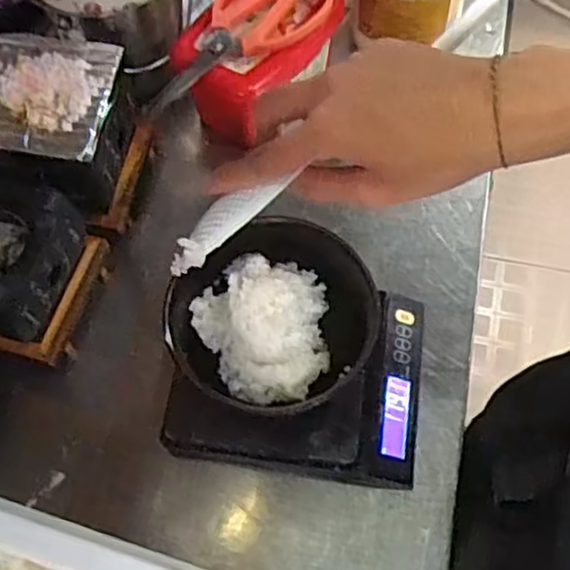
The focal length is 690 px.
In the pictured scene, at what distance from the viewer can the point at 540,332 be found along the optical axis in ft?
4.747

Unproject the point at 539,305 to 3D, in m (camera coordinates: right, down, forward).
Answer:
(0.533, 0.044, 1.466)

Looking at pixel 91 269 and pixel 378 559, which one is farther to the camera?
pixel 91 269

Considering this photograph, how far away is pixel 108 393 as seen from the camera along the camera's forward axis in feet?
1.965

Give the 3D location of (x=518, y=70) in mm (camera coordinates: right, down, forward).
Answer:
(112, -103, 337)

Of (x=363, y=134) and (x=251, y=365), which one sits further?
(x=251, y=365)

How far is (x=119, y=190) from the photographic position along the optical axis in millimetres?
639

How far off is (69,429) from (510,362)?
1048mm

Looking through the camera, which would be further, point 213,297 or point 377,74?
point 213,297

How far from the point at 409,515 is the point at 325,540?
0.227 ft

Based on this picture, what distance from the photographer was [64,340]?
0.594 m

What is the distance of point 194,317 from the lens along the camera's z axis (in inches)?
20.52

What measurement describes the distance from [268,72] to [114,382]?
30.3 centimetres

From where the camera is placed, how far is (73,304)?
1.985 ft

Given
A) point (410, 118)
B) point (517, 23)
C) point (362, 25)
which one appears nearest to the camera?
point (410, 118)

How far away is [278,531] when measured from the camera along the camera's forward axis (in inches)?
21.40

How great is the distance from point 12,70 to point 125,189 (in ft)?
0.452

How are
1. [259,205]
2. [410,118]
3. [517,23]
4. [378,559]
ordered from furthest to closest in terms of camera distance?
[517,23] → [378,559] → [259,205] → [410,118]

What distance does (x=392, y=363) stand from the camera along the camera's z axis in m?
0.576

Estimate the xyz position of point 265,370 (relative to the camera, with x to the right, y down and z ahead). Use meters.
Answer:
(-0.014, 0.062, 0.500)

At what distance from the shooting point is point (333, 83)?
34.8cm

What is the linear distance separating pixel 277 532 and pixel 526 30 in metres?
1.582
